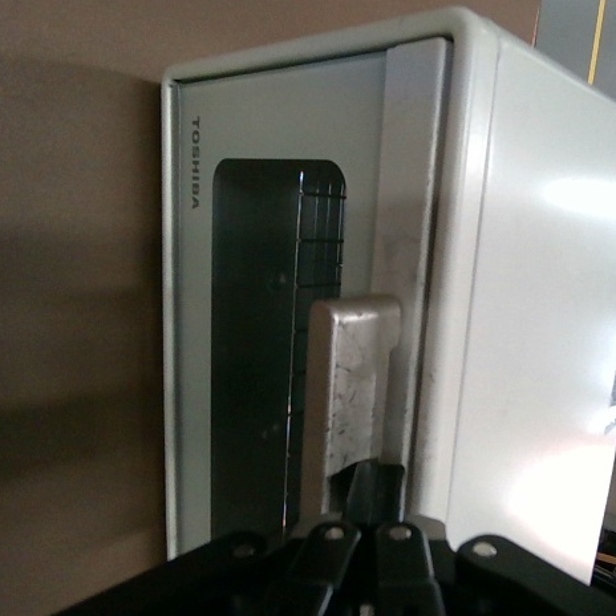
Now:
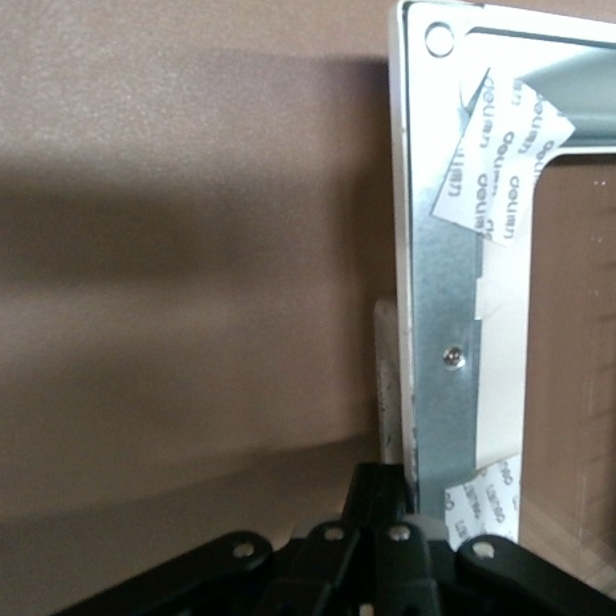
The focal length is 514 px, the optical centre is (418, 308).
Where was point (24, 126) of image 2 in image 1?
out of view
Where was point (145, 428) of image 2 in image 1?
out of view
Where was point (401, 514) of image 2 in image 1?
on the gripper
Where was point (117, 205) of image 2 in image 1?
out of view
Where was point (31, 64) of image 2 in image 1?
out of view
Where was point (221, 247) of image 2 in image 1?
out of view
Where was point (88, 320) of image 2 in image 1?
out of view
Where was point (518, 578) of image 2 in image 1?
on the gripper
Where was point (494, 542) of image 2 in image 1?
on the gripper
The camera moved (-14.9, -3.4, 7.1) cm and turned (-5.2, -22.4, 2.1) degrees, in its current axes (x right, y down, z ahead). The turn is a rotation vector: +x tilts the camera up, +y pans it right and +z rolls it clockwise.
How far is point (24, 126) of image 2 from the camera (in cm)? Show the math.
In image 1: out of view, so can't triangulate
Estimated depth ≈ 11.3 cm
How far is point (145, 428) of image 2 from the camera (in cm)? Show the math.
In image 1: out of view, so can't triangulate
Estimated depth ≈ 14.0 cm
